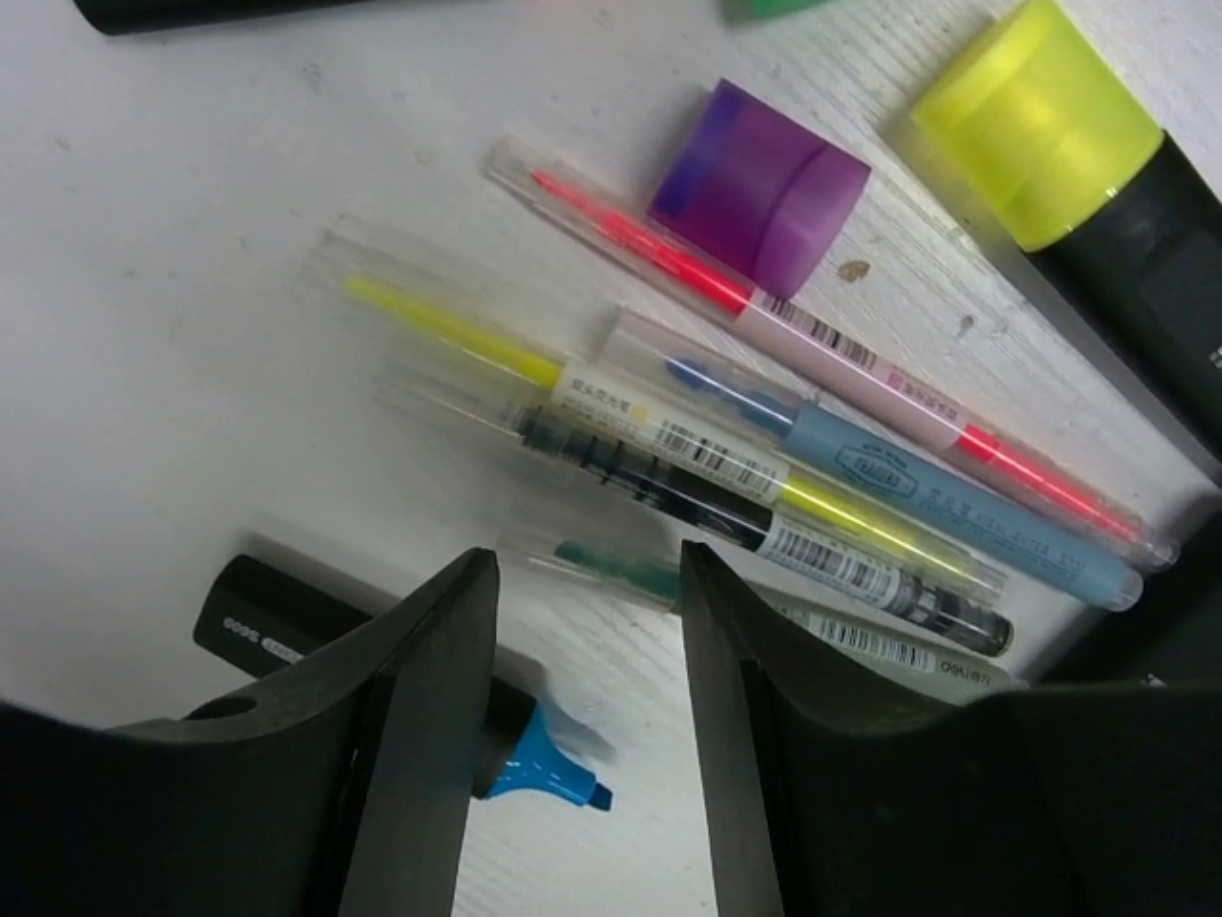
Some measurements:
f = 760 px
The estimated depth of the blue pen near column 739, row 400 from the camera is 14.7 cm.
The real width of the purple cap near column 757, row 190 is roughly 2.9 cm.
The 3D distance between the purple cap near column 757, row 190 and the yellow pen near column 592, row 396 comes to 4.9 cm.
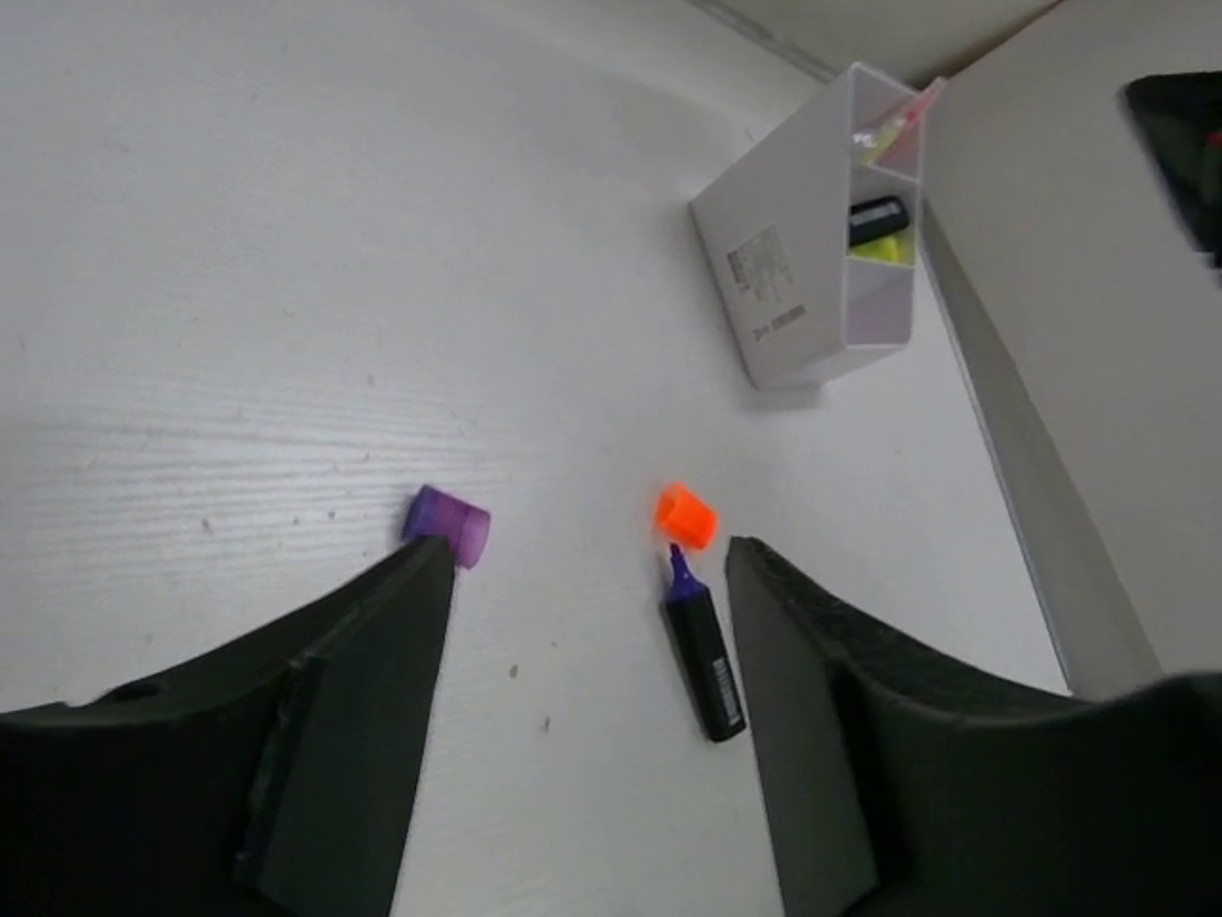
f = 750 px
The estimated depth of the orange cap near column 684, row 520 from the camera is 39.3 cm.
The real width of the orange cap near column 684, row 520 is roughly 3.5 cm.
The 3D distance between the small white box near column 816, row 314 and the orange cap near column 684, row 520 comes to 15.5 cm.
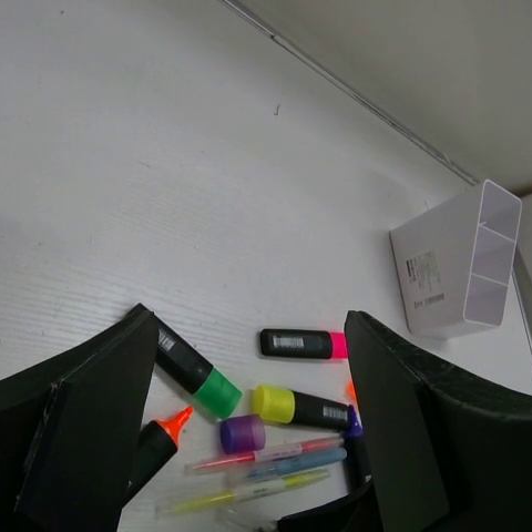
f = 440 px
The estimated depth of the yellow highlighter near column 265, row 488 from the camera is 33.0 cm.
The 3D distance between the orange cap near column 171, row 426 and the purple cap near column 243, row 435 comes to 5.9 cm.
